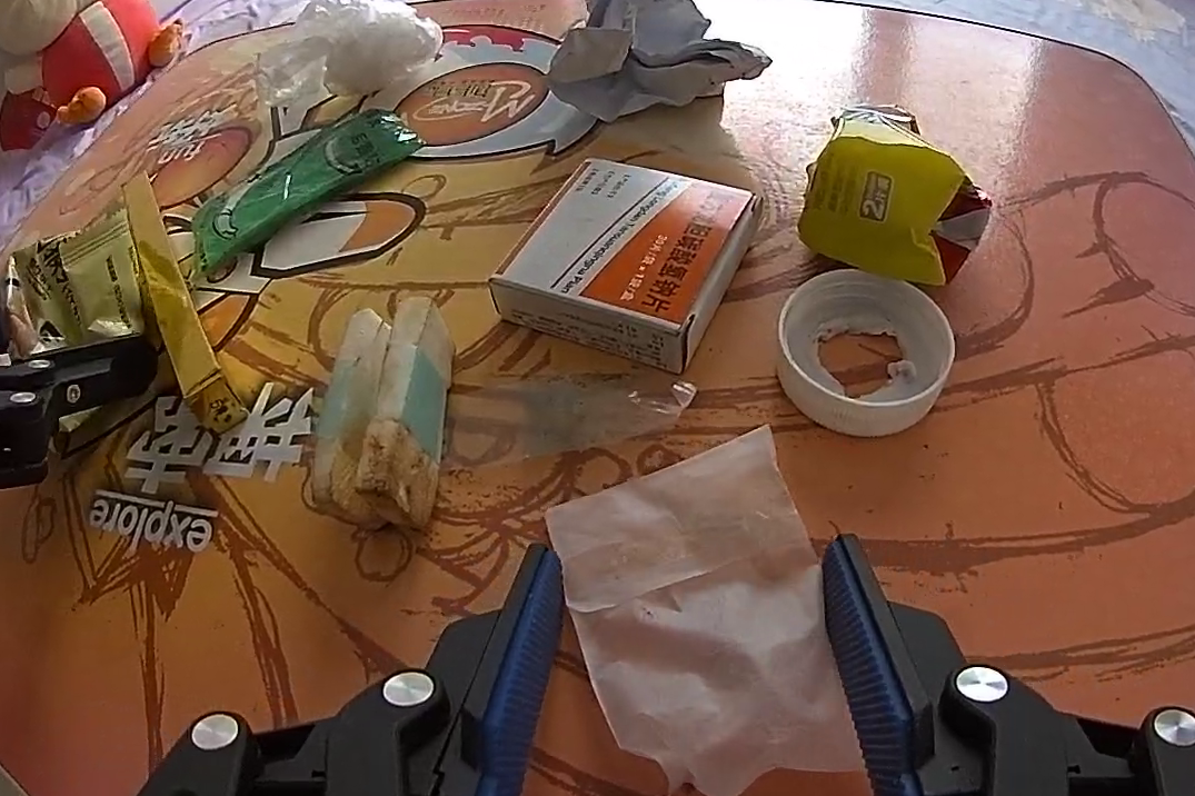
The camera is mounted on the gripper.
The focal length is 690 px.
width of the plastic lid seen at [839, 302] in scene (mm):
40
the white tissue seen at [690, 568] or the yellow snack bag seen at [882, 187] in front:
white tissue
